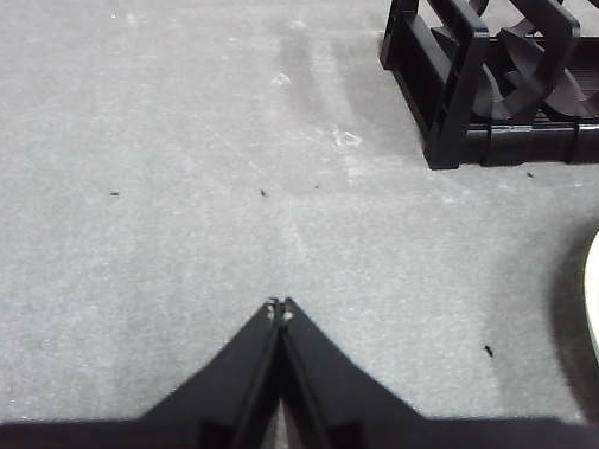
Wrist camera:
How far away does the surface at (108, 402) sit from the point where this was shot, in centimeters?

The surface at (108, 402) sits about 19.0 centimeters away.

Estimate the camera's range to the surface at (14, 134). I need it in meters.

That's 0.287 meters.

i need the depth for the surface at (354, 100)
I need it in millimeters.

That's 338 millimeters.

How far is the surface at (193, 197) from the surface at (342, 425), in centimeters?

That's roughly 20.8 centimeters.

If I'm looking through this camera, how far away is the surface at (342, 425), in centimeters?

Estimated at 7.0 centimeters.

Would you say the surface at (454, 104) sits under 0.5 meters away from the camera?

Yes.

